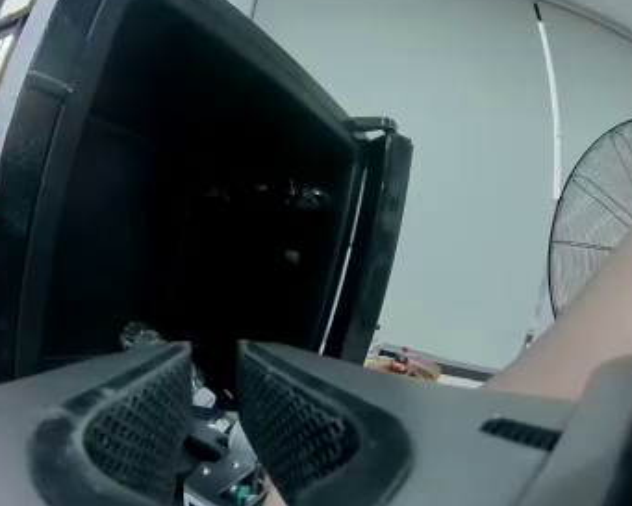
Query: Pixel (347, 288): how much farther than pixel (21, 306)?
A. 38 inches B. 12 inches C. 68 inches D. 21 inches
Result: B
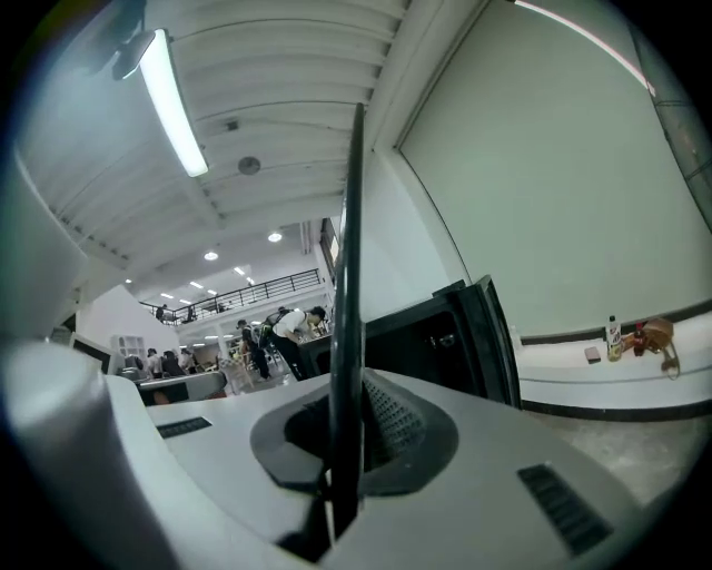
Query: Pixel (326, 177): how much farther than pixel (385, 207)?
A. 25 inches B. 14 inches
Result: B
